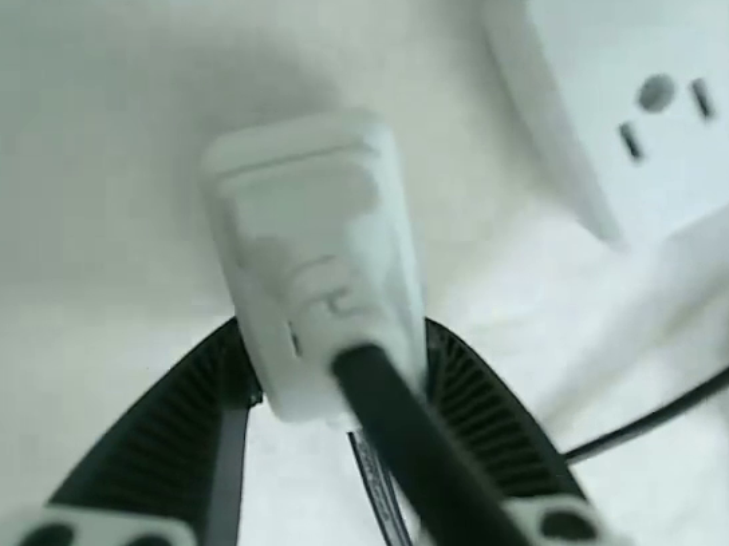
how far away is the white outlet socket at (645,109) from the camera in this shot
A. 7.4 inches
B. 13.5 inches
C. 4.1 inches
C
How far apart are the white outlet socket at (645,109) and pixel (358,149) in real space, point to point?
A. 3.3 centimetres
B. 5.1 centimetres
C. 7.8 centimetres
B
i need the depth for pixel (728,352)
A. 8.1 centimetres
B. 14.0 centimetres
B
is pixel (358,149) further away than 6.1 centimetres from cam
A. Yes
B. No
A
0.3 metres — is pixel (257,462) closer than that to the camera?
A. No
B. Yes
B
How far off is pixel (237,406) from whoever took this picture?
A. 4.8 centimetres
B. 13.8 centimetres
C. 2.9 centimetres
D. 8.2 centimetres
B
